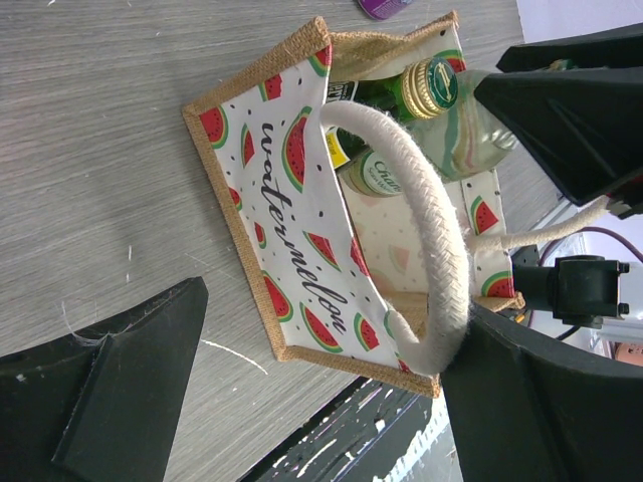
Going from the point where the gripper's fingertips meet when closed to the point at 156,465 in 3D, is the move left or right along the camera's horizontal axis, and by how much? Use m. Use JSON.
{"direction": "left", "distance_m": 0.043}

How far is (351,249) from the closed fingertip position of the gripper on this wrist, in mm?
59

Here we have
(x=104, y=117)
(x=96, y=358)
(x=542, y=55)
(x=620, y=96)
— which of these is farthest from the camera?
(x=104, y=117)

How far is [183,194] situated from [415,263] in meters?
0.201

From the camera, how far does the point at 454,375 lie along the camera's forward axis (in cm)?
11.9

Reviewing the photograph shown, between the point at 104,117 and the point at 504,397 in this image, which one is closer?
the point at 504,397

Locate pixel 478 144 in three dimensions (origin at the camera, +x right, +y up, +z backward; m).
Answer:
(0.091, 0.057, -0.226)

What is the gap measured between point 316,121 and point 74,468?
0.157 metres

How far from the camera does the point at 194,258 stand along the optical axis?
0.300 meters

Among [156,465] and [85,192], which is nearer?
[156,465]

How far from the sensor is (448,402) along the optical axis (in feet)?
0.411

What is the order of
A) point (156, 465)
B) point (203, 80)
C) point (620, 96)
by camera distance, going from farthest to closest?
point (203, 80), point (620, 96), point (156, 465)

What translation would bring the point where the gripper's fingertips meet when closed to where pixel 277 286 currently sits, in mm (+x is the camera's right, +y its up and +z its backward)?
(-31, -16, -149)

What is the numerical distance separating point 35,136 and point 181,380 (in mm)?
208

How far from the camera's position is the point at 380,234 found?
1.208 ft

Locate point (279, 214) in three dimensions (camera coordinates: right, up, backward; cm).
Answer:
(-2.6, 1.8, -24.7)

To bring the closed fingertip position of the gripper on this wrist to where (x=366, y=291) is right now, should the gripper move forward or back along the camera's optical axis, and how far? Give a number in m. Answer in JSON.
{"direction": "forward", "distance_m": 0.065}

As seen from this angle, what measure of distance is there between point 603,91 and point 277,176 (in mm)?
165

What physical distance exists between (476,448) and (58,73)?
30.4cm

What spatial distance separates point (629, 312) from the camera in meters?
0.437

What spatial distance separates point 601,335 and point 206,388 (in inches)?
33.52

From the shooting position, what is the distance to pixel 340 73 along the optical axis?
23.4 cm

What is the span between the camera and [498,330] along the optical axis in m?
0.095

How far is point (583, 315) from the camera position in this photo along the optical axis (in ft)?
1.553

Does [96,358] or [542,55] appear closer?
[96,358]

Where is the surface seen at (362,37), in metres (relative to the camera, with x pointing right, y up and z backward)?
(0.022, 0.108, -0.206)

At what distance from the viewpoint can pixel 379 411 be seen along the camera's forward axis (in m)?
0.413
